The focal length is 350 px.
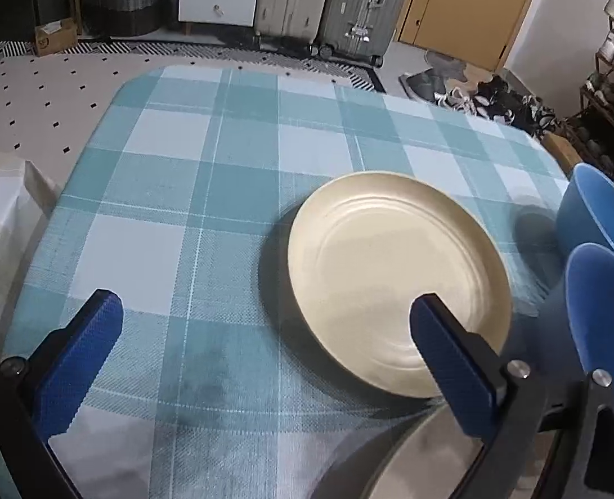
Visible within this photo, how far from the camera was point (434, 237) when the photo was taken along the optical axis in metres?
0.337

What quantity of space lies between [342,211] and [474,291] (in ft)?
0.507

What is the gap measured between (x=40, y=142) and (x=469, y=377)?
1.398 metres

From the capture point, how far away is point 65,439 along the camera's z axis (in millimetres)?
162

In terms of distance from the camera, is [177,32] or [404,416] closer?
[404,416]

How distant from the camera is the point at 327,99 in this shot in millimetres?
450

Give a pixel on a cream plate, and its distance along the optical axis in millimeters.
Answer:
(393,279), 303 millimeters

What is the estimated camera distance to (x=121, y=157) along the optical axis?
1.004 ft

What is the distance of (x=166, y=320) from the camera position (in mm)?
235

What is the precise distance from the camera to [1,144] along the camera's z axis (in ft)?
2.917

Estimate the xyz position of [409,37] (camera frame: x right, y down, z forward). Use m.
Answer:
(0.857, -1.590, 2.237)

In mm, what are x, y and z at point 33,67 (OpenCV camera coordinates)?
(-1388, -875, 1163)

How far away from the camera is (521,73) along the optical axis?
2455mm

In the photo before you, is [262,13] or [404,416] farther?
[262,13]

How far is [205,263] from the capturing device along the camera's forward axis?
27.0 cm

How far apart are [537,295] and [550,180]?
28.9 cm

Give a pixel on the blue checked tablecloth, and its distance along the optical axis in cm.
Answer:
[184,206], 29.5 cm

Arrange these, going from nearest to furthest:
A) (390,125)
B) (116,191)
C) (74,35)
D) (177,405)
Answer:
(177,405) → (116,191) → (390,125) → (74,35)

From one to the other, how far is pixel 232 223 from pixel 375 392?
0.186 meters
